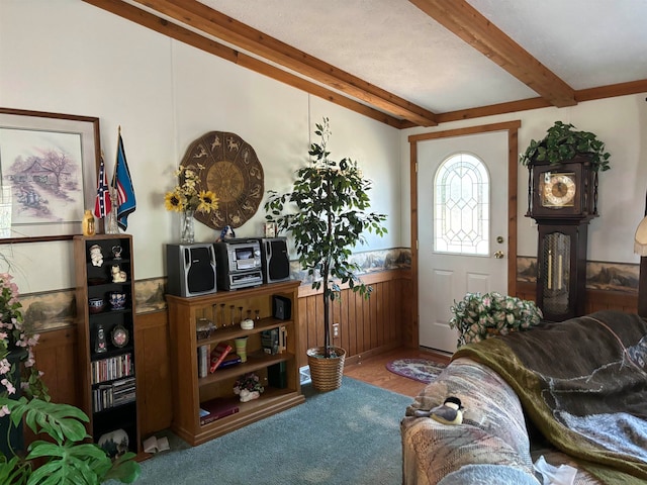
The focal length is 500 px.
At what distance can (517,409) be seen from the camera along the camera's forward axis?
1976mm

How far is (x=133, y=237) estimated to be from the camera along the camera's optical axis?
3123 millimetres

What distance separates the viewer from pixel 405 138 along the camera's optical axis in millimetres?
4941

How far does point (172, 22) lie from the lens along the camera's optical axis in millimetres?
3225

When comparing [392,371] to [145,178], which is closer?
[145,178]

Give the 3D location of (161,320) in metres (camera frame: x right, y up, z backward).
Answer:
(-1.06, -0.51, -3.24)

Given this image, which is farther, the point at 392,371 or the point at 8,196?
the point at 392,371

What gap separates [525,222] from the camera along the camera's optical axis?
413cm

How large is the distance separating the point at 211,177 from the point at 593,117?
2846mm

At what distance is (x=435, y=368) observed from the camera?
4418mm

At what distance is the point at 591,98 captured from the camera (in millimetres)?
3691

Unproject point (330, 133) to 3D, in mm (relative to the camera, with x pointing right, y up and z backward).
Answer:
(57, 937, -4281)

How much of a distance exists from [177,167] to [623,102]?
3.17 meters

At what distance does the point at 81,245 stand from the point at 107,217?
23 cm

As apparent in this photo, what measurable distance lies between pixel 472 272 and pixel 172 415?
9.13ft

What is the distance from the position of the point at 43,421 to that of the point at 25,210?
1390 mm

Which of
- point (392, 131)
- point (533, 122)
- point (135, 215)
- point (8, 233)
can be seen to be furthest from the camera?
point (392, 131)

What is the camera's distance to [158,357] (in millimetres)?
3240

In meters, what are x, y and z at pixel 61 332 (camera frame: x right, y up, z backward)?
(-1.50, -0.52, -2.83)

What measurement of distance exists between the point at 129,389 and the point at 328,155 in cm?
230

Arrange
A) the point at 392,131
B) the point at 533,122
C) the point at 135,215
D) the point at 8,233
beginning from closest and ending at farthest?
the point at 8,233, the point at 135,215, the point at 533,122, the point at 392,131

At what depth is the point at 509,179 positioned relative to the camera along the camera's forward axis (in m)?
4.19

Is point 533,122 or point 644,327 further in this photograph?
point 533,122
